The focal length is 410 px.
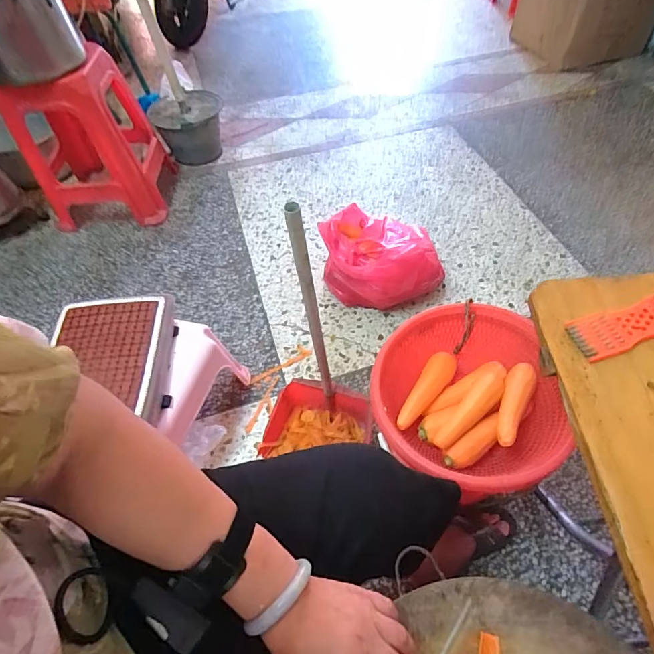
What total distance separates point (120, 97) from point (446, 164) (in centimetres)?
127.6

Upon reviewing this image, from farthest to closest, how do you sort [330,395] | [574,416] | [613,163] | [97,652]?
[613,163] > [330,395] > [574,416] > [97,652]

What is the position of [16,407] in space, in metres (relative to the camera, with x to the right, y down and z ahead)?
(-0.175, 0.046, 0.244)

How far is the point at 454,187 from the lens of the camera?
5.436ft

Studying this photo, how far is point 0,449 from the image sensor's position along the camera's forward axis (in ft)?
0.778

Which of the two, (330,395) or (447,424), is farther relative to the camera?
(330,395)

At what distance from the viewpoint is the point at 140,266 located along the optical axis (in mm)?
1482

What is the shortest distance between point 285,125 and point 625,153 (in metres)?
1.476

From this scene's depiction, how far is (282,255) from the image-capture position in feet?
4.827

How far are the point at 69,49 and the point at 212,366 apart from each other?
3.209ft

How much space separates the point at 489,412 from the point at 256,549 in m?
0.493

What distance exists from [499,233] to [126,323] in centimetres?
122.3

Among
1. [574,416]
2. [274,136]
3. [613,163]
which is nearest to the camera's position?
[574,416]

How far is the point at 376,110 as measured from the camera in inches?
79.99

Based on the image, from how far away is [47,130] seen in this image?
5.070 ft

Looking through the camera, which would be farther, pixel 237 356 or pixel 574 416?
pixel 237 356

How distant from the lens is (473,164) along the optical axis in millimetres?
1743

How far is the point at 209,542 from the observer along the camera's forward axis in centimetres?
33.6

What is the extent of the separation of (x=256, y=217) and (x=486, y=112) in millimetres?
1300

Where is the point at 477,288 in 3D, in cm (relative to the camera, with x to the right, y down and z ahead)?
(49.1, -12.2, 131.2)

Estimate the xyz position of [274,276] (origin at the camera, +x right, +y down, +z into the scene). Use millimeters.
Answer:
(-173, -169, 1424)

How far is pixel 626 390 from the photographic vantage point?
441mm

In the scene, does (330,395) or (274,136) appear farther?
(274,136)
